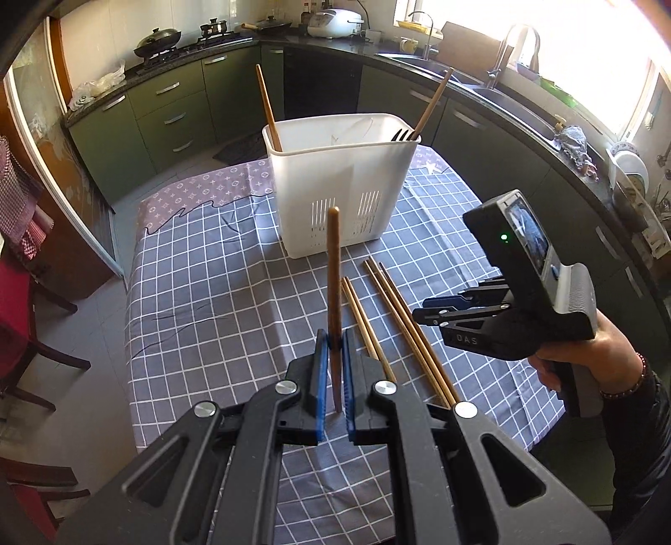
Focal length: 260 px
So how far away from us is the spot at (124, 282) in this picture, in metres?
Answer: Roughly 1.032 m
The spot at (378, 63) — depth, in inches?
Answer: Roughly 28.9 in
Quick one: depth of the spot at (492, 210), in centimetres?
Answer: Roughly 13.0 cm
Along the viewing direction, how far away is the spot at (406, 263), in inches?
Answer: Roughly 13.0 in
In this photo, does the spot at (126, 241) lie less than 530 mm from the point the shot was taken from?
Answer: No
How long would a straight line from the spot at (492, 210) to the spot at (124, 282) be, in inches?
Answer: Roughly 58.9 in
